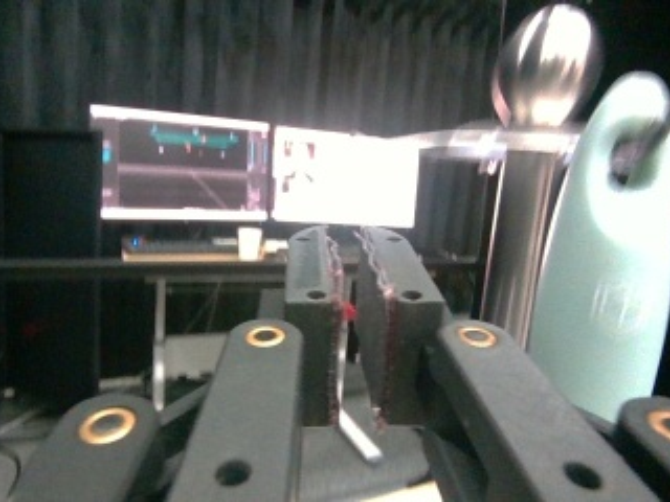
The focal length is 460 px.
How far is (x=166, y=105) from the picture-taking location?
1832 mm

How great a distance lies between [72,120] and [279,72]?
87.9cm

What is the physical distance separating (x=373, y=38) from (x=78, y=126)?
137.3cm

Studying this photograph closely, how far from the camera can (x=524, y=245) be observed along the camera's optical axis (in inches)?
6.14

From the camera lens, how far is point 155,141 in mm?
1445

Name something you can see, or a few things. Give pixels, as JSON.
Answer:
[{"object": "handle", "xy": [606, 272]}]

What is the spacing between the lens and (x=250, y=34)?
1.918m

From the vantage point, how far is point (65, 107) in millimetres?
1671

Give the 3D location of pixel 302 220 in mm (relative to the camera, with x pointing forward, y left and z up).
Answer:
(1700, 124, 113)

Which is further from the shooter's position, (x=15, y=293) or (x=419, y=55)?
(x=419, y=55)

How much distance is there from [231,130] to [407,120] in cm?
107.4

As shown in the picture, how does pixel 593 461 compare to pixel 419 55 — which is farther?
pixel 419 55

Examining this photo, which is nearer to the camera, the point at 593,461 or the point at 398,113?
the point at 593,461

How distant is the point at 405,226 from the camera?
72.73 inches

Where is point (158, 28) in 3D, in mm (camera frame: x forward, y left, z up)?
(1770, 711, 896)

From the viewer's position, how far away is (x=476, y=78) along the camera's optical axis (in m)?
2.456

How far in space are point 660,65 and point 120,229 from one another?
1720 millimetres

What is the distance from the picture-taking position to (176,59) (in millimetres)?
1820
